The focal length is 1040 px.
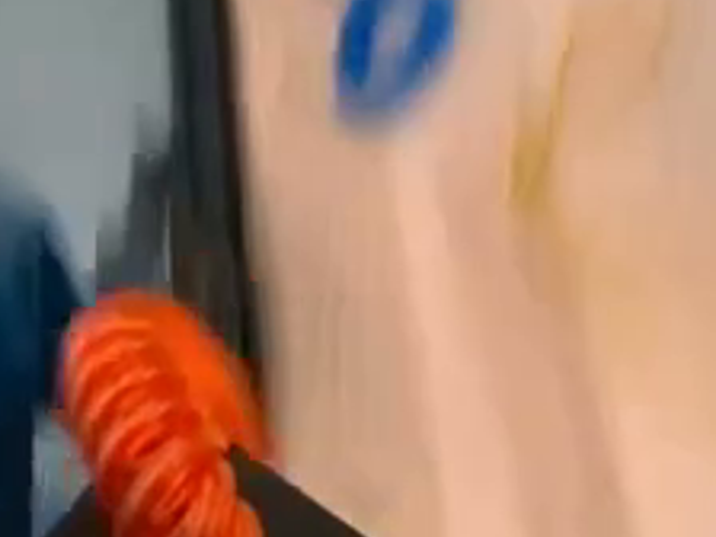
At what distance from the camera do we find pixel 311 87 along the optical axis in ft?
1.261

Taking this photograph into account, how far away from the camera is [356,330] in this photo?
13.32 inches

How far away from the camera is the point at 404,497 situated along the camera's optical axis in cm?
31.2

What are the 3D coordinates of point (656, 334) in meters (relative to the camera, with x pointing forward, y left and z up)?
(0.312, -0.078, -0.018)

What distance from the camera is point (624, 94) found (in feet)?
1.136

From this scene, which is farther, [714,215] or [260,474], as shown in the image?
[714,215]

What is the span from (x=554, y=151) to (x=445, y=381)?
8.0 centimetres

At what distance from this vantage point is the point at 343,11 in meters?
0.394

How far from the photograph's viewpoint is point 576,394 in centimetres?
31.1

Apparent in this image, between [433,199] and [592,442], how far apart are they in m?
0.092

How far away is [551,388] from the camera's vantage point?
0.314 m

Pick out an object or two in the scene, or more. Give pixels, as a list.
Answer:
- orange rubber band (155, 465)

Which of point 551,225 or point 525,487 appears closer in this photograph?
point 525,487

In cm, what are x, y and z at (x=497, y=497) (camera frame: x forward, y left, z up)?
(30.5, -3.7, -6.4)

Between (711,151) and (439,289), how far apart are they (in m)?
0.083

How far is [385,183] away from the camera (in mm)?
358

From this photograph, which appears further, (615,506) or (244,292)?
(244,292)
